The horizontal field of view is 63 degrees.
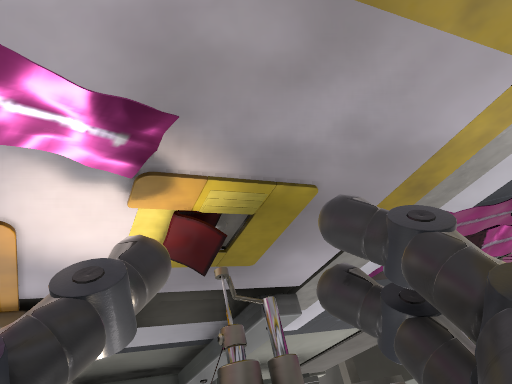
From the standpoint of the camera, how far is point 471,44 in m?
0.125

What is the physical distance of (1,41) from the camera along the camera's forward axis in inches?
3.66

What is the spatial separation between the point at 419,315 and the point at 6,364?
9.0 cm

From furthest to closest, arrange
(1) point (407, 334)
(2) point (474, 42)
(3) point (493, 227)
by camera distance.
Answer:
(3) point (493, 227), (2) point (474, 42), (1) point (407, 334)

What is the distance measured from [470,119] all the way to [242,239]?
4.23 inches

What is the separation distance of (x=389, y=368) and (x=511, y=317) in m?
3.209

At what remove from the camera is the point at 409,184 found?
189 millimetres

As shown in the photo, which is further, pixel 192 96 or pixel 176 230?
pixel 176 230

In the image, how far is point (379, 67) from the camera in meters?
0.124

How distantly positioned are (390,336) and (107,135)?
96 millimetres

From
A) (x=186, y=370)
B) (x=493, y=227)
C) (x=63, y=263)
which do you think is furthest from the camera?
(x=186, y=370)

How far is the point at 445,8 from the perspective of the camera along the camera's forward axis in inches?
4.38

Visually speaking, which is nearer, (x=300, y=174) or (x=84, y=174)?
(x=84, y=174)

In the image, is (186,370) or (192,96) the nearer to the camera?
(192,96)

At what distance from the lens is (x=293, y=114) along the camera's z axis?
134 mm

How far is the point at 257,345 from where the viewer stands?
0.319 m

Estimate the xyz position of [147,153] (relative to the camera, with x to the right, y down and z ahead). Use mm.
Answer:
(-34, -12, 131)

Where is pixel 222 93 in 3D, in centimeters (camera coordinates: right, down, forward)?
(-1.0, -2.8, 12.0)

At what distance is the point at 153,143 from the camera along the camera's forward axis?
0.128 m

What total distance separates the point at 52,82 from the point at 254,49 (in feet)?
0.169

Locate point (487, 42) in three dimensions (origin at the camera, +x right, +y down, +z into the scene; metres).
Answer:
(0.070, -0.045, 0.125)

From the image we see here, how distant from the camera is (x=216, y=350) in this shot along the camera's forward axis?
32.7 centimetres
